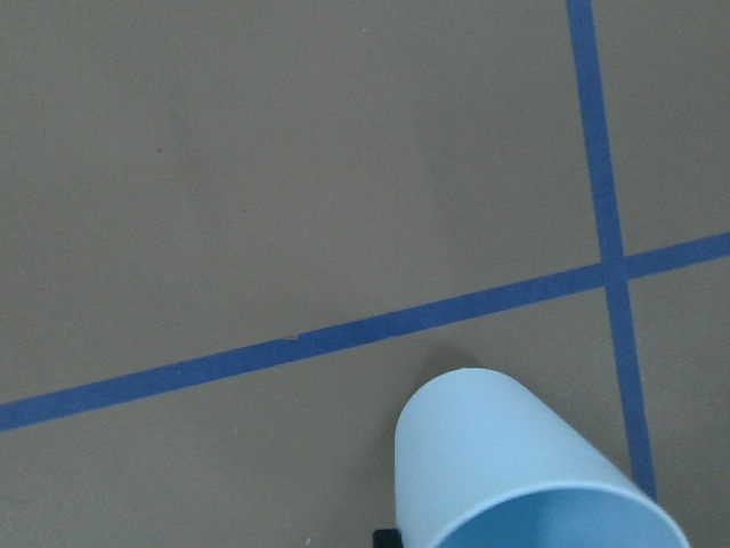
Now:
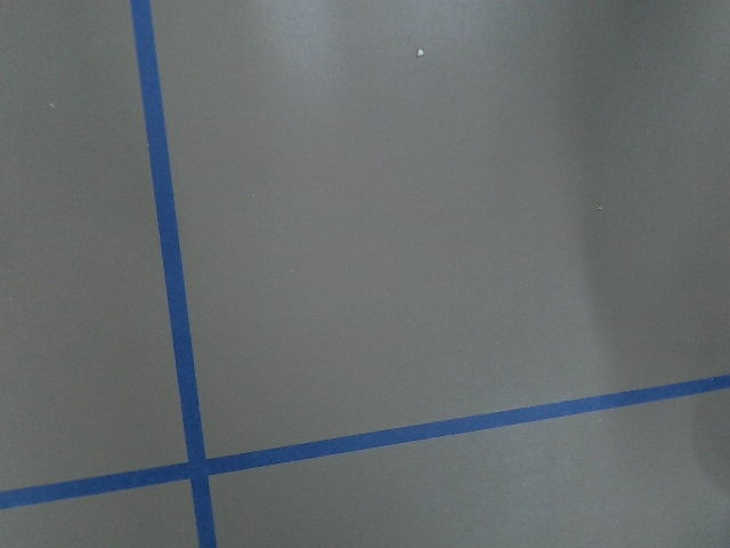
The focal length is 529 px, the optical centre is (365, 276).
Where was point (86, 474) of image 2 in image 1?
[472, 287]
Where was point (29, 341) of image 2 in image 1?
[387, 97]
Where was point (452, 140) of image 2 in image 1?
out of view
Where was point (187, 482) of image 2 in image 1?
[602, 289]
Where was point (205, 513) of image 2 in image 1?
[625, 334]
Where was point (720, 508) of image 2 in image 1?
out of view
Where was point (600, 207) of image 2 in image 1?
out of view
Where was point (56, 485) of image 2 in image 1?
[436, 305]
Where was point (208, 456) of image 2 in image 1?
[626, 253]
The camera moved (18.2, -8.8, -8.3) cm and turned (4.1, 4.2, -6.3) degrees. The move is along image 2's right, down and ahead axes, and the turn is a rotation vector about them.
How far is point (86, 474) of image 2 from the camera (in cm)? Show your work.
Same point in image 1: (472, 287)
Lens distortion: small
With the camera's turn undone = (472, 287) rotated by (-4.1, -4.2, 6.3) degrees = (429, 334)
Parallax in x = 429 - 86 = 343 px
Pixels from centre = 429 - 365 = 64 px
Depth = (focal length × move right - pixels from centre × move ahead) / parallax = (529 × 18.2 - 64 × (-8.3)) / 343 = (9627.8 - (-531.2)) / 343 = 10159 / 343 = 29.6 cm
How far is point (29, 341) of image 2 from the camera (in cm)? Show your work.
Same point in image 1: (387, 97)
Lens distortion: small
With the camera's turn undone = (387, 97) rotated by (-4.1, -4.2, 6.3) degrees = (365, 140)
Parallax in x = 365 - 29 = 336 px
Pixels from centre = 365 - 365 = 0 px
Depth = (focal length × move right - pixels from centre × move ahead) / parallax = (529 × 18.2 - 0 × (-8.3)) / 336 = (9627.8 - 0) / 336 = 9627.8 / 336 = 28.7 cm
